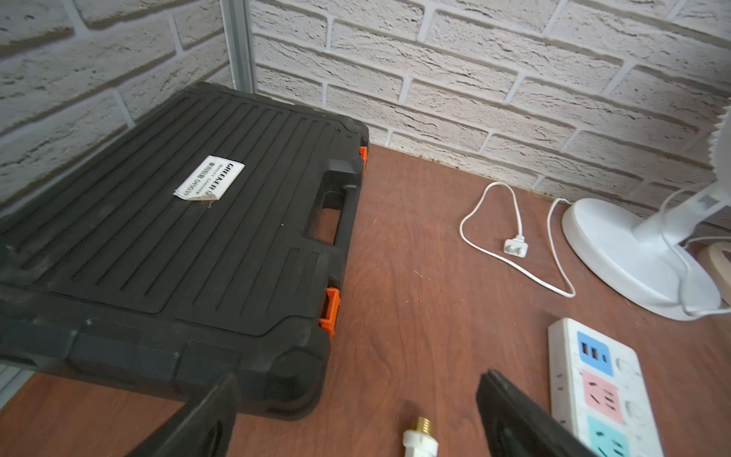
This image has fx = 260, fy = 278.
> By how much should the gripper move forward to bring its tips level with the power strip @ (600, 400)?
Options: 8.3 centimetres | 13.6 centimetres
8.3 centimetres
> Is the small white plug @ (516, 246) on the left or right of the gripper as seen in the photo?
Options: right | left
right
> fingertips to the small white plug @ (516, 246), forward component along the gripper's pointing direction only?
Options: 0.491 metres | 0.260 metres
0.260 metres
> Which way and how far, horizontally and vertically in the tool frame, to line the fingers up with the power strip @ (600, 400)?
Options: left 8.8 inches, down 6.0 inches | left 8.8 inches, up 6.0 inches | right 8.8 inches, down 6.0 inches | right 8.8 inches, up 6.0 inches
right 8.8 inches, down 6.0 inches
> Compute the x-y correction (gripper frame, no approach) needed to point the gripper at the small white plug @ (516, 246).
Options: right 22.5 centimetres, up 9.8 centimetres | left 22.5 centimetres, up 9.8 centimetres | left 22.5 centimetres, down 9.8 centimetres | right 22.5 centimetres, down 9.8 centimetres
right 22.5 centimetres, down 9.8 centimetres
